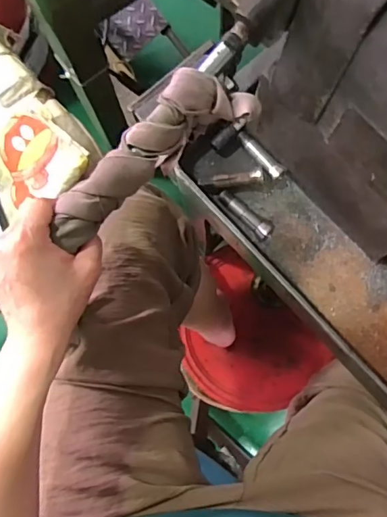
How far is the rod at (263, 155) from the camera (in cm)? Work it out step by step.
Edges: (237, 134), (280, 177)
Actual span ≈ 7.2 cm
Span in the image = sqrt((280 - 237)^2 + (177 - 134)^2) = 61 px
Focal length ≈ 490 px
Depth = focal length * actual span / span in the image = 490 * 7.2 / 61 = 57.8 cm
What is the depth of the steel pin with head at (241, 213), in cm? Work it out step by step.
Edges: (221, 191), (270, 236)
Actual span ≈ 7.9 cm
Span in the image = sqrt((270 - 221)^2 + (236 - 191)^2) = 67 px
Depth = focal length * actual span / span in the image = 490 * 7.9 / 67 = 57.8 cm
